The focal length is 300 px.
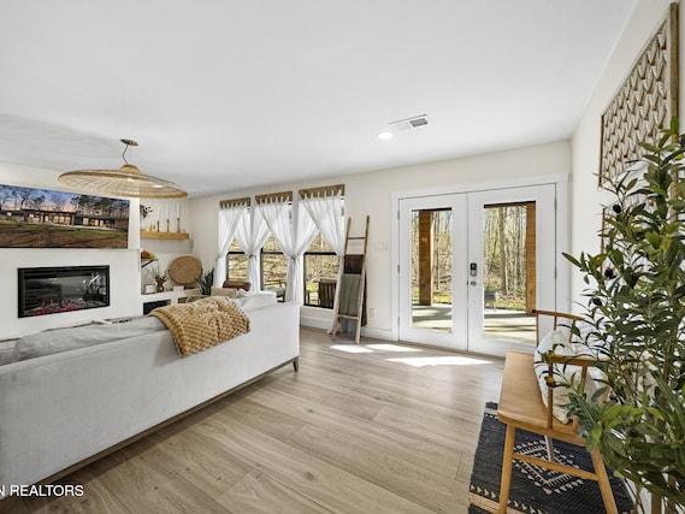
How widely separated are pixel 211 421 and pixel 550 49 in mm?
3444

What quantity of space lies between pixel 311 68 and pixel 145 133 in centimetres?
209

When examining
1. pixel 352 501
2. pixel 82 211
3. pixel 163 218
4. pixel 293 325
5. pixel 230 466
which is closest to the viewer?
pixel 352 501

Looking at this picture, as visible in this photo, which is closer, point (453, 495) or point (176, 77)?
point (453, 495)

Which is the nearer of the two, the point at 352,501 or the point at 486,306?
the point at 352,501

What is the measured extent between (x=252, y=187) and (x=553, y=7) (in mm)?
4947

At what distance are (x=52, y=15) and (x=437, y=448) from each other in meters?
3.29

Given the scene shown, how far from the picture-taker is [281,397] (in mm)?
2662

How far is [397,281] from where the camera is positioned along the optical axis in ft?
13.6

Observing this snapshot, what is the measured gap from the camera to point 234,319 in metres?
2.43

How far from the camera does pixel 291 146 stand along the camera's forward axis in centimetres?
343

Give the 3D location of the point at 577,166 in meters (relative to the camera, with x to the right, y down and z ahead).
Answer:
(2.33, -0.89, 2.80)

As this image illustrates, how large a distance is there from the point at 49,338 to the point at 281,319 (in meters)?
1.60

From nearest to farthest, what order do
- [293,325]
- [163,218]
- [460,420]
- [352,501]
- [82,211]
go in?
[352,501]
[460,420]
[293,325]
[82,211]
[163,218]

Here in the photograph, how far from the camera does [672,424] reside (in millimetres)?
530

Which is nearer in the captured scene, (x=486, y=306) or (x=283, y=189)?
(x=486, y=306)

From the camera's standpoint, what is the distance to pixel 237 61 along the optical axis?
1.97 metres

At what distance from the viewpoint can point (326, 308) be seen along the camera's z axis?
495 cm

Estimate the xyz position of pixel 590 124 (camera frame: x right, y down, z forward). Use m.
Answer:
(2.03, -1.08, 2.31)

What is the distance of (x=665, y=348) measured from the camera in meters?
0.66

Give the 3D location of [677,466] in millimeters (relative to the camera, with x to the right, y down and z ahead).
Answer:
(641, 400, 529)

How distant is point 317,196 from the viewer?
483 cm

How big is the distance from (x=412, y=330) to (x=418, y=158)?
231 centimetres
